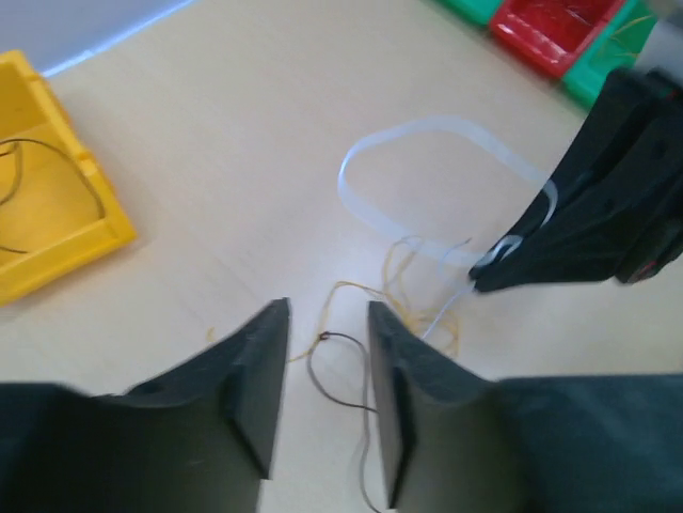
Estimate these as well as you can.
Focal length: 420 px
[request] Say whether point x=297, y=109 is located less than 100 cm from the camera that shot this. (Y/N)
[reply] Y
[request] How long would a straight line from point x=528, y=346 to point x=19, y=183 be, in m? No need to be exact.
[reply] 0.51
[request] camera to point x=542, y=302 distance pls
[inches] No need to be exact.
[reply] 17
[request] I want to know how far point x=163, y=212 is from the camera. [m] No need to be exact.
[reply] 0.40
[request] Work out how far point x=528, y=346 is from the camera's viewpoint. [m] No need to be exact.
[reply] 0.42
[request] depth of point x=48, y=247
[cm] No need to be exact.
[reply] 33
